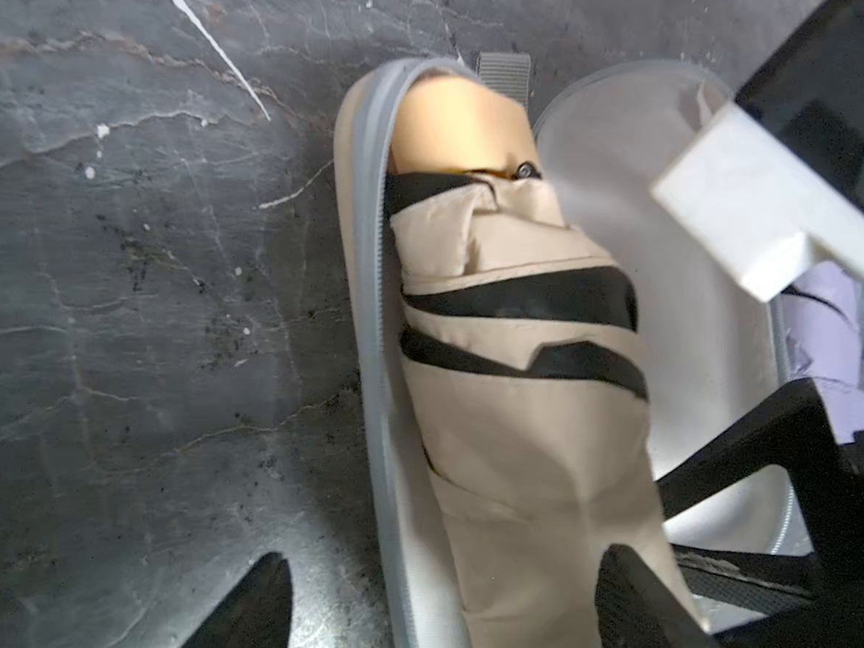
The gripper should point straight at the beige folded fabric umbrella at (521,419). How far must it move in each in-plane direction? That's 1.6 cm right and 2.0 cm up.
would 1 cm of forward travel leave the gripper short of the beige folded fabric umbrella at (521,419) yes
